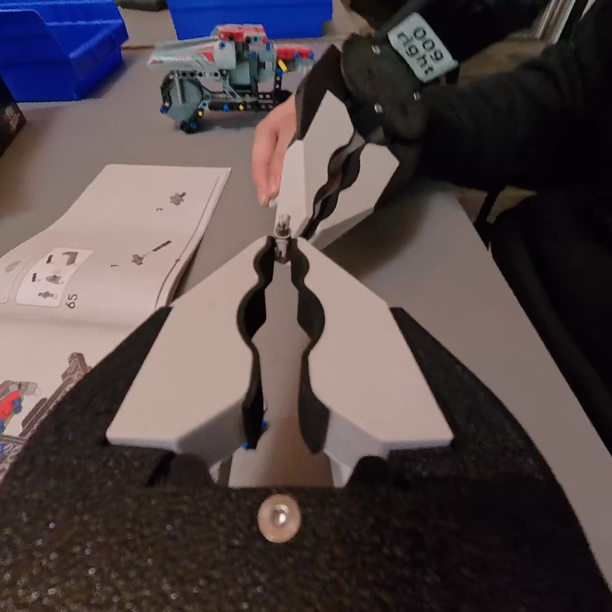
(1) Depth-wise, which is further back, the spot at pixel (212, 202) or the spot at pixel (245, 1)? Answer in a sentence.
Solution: The spot at pixel (245, 1) is deeper.
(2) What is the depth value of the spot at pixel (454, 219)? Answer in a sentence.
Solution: Its depth is about 28.7cm.
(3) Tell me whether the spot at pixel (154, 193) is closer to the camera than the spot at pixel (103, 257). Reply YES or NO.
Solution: NO
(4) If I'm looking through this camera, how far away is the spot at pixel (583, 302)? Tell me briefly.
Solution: 23.6cm, roughly.
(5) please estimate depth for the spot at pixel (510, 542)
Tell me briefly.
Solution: Estimated at 5.6cm.
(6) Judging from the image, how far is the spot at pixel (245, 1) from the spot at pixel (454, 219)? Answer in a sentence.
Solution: It's about 57.3cm.
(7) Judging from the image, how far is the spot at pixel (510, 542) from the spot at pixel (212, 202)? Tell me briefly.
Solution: About 28.9cm apart.
